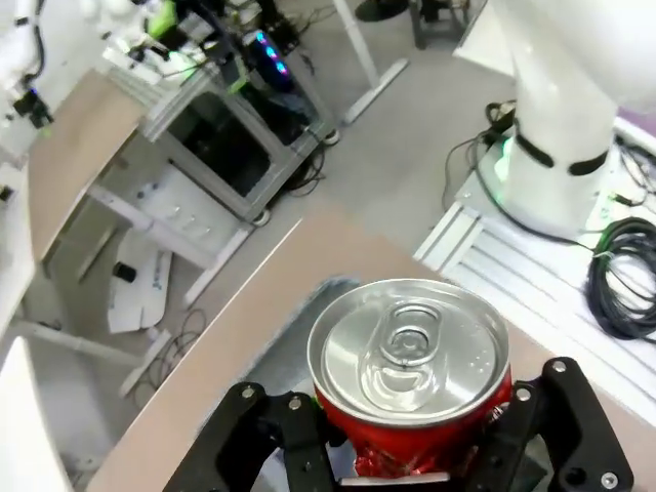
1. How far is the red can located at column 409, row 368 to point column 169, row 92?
126.6 cm
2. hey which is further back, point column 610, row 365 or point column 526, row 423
point column 610, row 365
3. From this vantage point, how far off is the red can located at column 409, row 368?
9.6 cm
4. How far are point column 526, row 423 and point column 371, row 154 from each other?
147.4 cm
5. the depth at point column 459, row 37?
156.2 cm
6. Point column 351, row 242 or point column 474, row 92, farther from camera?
point column 474, row 92
